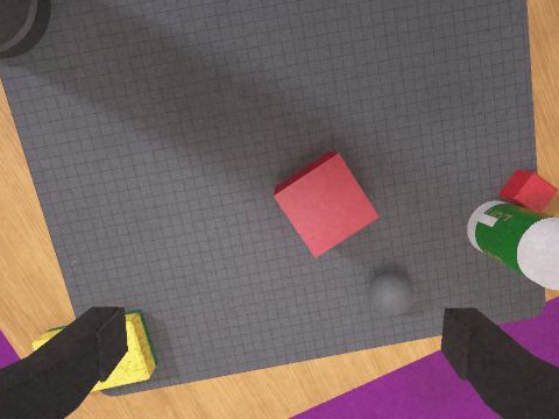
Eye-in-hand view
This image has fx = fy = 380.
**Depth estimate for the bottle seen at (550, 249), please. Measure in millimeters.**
It's roughly 242 mm from the lens.

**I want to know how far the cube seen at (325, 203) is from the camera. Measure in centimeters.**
Approximately 28.2 cm.

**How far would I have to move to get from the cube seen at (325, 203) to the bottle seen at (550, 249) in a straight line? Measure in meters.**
It's about 0.154 m.

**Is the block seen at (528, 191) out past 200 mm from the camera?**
Yes.

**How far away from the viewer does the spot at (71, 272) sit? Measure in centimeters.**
35.5 cm.

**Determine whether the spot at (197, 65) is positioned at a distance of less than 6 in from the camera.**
No.

